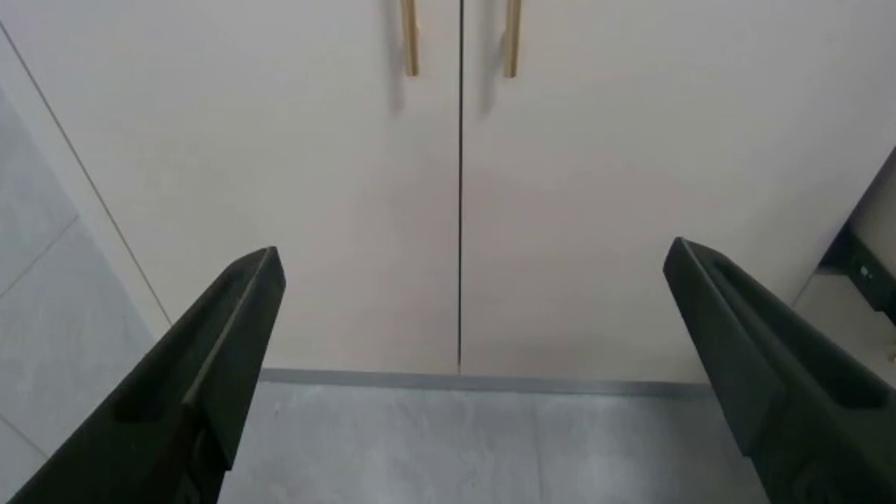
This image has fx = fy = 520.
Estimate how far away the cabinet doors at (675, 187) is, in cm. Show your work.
Real size ~ 41.6 cm
Edge pixels: (464, 187), (866, 187)
Size in pixels = 866 - 464 = 402 px
Distance = focal length * real size / size in pixels = 520 * 41.6 / 402 = 53.8 cm
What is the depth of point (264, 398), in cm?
92.8
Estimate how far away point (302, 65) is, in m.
0.478
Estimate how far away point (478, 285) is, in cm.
67.1
